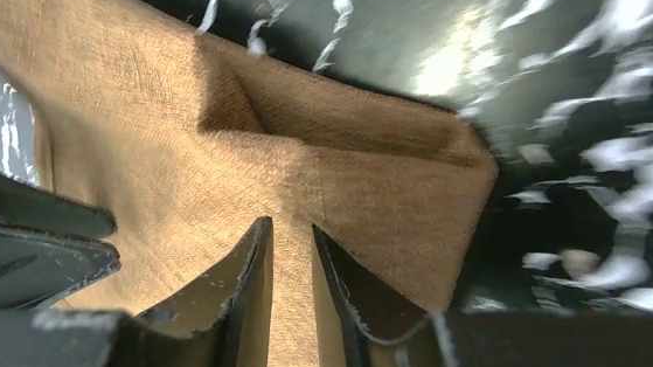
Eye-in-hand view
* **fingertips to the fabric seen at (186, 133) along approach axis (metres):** 0.040
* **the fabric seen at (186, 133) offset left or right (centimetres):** left: 3.8
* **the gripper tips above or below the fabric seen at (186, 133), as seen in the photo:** below
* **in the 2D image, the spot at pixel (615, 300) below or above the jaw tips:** below
